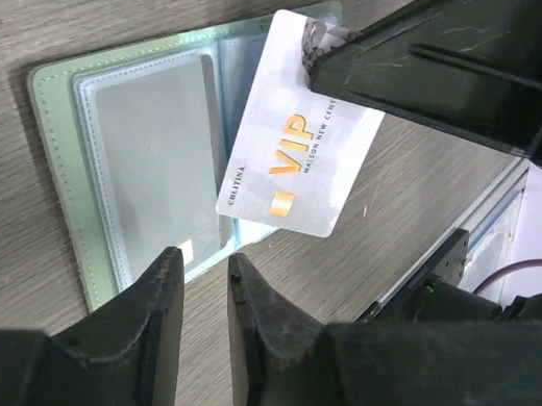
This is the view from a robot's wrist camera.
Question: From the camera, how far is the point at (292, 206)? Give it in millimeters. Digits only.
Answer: 197

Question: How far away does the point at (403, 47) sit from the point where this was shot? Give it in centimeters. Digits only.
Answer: 16.2

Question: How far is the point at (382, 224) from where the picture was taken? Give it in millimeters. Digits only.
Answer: 348

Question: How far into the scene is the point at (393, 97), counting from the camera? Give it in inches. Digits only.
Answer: 6.7

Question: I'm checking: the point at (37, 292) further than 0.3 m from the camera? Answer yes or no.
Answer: no

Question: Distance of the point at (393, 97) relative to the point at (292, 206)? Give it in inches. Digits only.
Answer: 2.3

